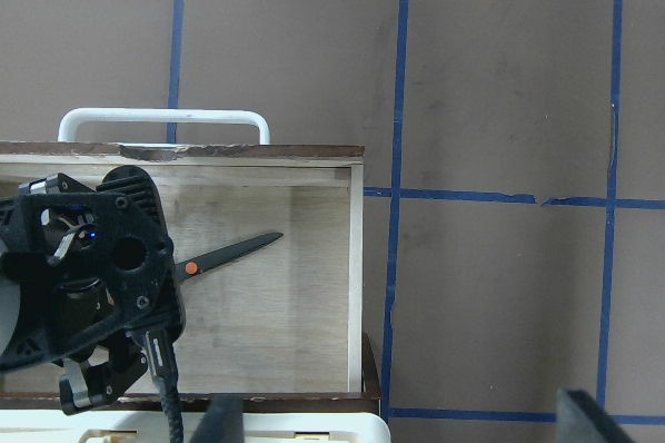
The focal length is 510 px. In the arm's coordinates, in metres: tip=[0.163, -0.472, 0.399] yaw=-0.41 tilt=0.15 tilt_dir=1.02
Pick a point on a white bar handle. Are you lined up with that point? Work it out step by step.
White bar handle: at (78, 116)
Where the gripper would land: (364, 286)
Gap right in the picture ≈ -0.231 m
Gap up in the picture ≈ 0.156 m
Picture right, in the arm's axes = (cos(yaw), sin(yaw)) = (cos(-0.41), sin(-0.41)) = (0.917, -0.399)
Picture up, in the arm's axes = (-sin(yaw), cos(yaw)) = (0.399, 0.917)
Move = gap right × picture right + gap up × picture up = -0.231 × (0.917, -0.399) + 0.156 × (0.399, 0.917) = (-0.150, 0.235) m
Goal = tip + move = (0.163, -0.472) + (-0.150, 0.235) = (0.013, -0.237) m
Distance to move = √((-0.150)² + 0.235²) = 0.279 m
Lined up (within 0.02 m)? 0.279 ≥ 0.02, so no
